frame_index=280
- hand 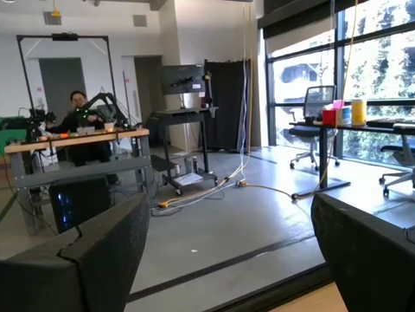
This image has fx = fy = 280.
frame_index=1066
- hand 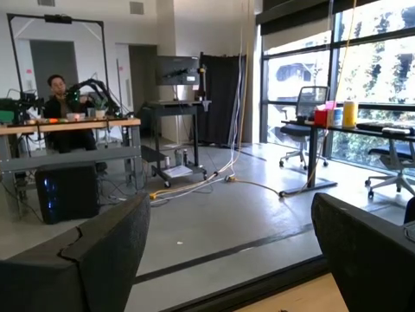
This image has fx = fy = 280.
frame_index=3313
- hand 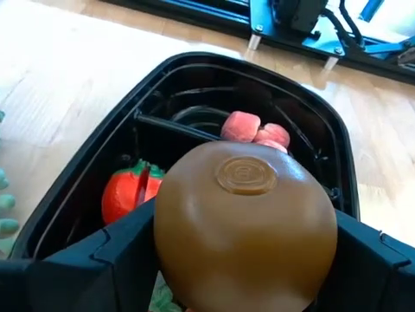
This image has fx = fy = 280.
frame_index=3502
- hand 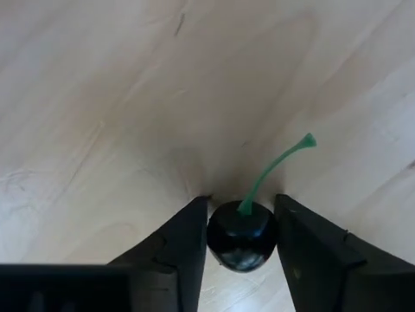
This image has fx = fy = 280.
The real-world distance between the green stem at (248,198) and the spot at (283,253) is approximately 0.1 feet.
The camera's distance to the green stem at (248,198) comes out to 0.3 feet.
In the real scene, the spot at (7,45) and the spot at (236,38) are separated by 0.2 feet, point to point.
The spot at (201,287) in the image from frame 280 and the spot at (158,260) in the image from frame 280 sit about 1.4 feet from each other.
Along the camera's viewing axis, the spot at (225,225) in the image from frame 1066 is 7.2 feet out.
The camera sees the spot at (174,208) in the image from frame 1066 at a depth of 8.2 feet.
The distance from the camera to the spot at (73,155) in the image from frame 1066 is 7.7 feet.
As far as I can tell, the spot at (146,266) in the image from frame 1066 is 5.6 feet from the camera.
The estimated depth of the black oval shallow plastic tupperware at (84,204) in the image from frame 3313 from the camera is 0.5 feet.
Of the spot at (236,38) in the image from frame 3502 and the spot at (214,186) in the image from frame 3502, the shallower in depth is the spot at (236,38) in the image from frame 3502.
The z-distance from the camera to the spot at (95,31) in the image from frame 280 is 13.9 feet.
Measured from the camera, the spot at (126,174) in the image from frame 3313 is 0.5 feet away.
